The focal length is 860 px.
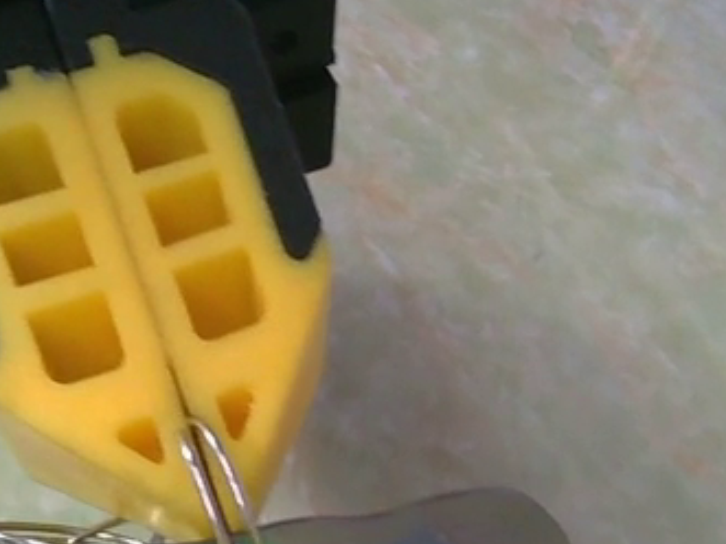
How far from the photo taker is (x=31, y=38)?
0.12 meters

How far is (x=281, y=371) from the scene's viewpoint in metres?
0.11

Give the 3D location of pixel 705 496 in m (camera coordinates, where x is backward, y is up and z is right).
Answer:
(-0.396, -0.102, 0.154)

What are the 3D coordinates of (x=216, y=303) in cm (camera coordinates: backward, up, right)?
(-11.4, -0.4, -2.0)

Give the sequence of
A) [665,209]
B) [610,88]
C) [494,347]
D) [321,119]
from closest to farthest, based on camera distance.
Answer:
1. [321,119]
2. [494,347]
3. [665,209]
4. [610,88]

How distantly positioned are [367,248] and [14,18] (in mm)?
337

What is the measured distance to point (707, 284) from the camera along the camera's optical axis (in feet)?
1.60

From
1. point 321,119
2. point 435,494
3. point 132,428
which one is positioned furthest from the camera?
point 435,494

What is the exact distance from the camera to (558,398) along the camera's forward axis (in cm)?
41.5

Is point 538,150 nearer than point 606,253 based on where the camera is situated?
No

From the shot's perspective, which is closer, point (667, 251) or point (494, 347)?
point (494, 347)

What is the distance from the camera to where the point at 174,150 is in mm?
119

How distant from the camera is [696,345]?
0.46 m

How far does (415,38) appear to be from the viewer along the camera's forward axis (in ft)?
1.92

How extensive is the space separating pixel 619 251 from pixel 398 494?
0.685 feet

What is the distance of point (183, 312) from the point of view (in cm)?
10.7

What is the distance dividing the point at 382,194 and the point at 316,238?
1.215 feet

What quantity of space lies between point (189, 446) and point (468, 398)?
1.021 feet

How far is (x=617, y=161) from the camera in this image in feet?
1.78

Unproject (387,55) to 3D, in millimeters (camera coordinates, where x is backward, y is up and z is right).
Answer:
(-567, 140, 14)

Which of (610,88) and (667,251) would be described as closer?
(667,251)

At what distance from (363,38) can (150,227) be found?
1.606ft

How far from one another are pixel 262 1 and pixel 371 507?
0.25 meters
